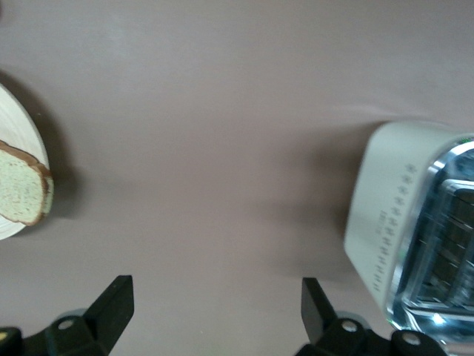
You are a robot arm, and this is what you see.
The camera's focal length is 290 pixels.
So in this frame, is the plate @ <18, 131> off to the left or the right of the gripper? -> left
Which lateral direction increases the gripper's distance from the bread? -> right
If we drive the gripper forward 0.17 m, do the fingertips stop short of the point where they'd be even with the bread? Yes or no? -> Yes
